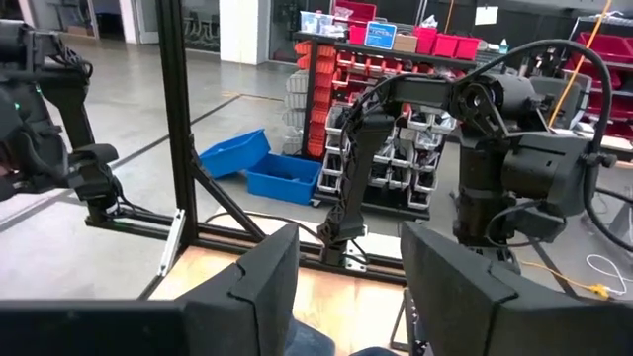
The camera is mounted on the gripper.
1. Estimate depth: the spot at (513,40). [metres] No need to be exact.
Relative to the camera, the spot at (513,40) sits at a depth of 4.6m.
2. Can you tell how far the spot at (387,159) is from the camera? [metres] No need to be exact.
As far as I can tell, the spot at (387,159) is 2.3m from the camera.
3. So how far away from us is the spot at (162,284) in this picture? [metres] No need to be exact.
Along the camera's viewing axis, the spot at (162,284) is 0.7m out.
4. What's the distance to the spot at (421,203) from the camera position? [metres] No need to be exact.
The depth of the spot at (421,203) is 2.5m.
5. How far apart, point to point, are the spot at (162,284) and the spot at (314,179)? [metres] No need to be exact.
The segment joining the spot at (162,284) and the spot at (314,179) has a length of 1.9m.
6. how far past the spot at (550,133) is the spot at (314,179), depth-wise
[metres] No need to be exact.
The difference in camera distance, the spot at (314,179) minus the spot at (550,133), is 2.2m.
7. I want to know how far the spot at (136,207) is from the camera. [metres] No need to be exact.
In this image, the depth of the spot at (136,207) is roughly 0.9m.
8. Any idea how far the spot at (550,133) is from the spot at (136,207)? [metres] No need to be exact.
The 3D distance between the spot at (550,133) and the spot at (136,207) comes to 1.0m.
